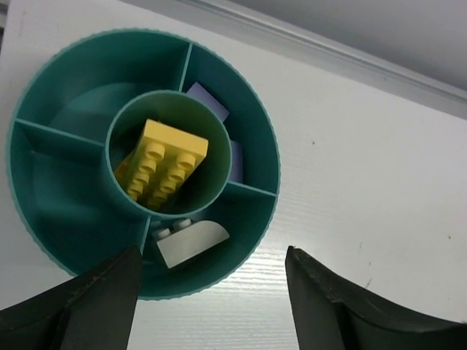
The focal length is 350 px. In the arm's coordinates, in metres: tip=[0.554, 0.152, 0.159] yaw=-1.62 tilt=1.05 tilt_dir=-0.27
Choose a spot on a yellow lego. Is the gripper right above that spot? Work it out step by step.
Yellow lego: pixel (167, 153)
Where the gripper would land: (171, 257)
Error right in the image ~ -0.014 m
Error up in the image ~ 0.050 m
Image right, in the arm's axes = (cos(yaw), sin(yaw)) = (cos(-1.62), sin(-1.62)) = (-0.049, -0.999)
Image up, in the arm's axes = (-sin(yaw), cos(yaw)) = (0.999, -0.049)
Move = error right * image right + error up * image up = -0.014 * (-0.049, -0.999) + 0.050 * (0.999, -0.049) = (0.051, 0.012) m
Goal = tip + move = (0.554, 0.152) + (0.051, 0.012) = (0.605, 0.164) m
Distance to move = sqrt(0.051**2 + 0.012**2) = 0.052 m
Lined up (within 0.02 m)? 0.052 >= 0.02, so no
